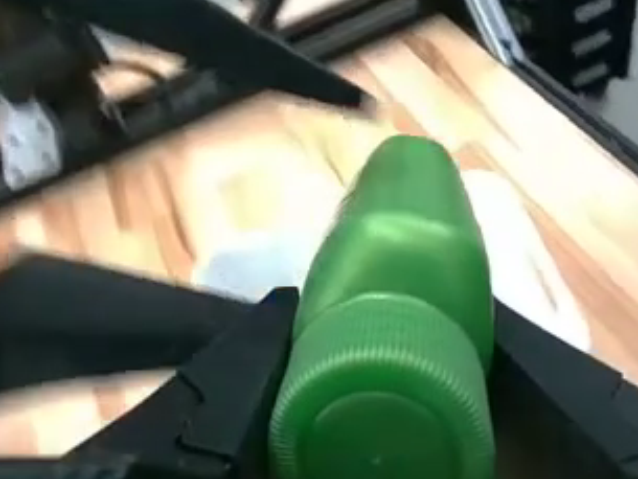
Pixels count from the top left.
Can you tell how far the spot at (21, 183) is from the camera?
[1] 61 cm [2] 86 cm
[1] 61 cm
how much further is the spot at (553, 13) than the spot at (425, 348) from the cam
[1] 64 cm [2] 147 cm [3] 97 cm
[1] 64 cm
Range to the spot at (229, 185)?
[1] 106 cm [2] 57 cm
[2] 57 cm
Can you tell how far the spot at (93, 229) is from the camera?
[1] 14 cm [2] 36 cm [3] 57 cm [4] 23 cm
[3] 57 cm
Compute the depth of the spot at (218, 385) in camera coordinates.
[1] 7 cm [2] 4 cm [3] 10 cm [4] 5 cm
[1] 7 cm
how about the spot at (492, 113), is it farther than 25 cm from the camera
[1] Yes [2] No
[1] Yes
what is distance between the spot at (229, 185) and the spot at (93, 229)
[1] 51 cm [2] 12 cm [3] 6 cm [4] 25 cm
[2] 12 cm
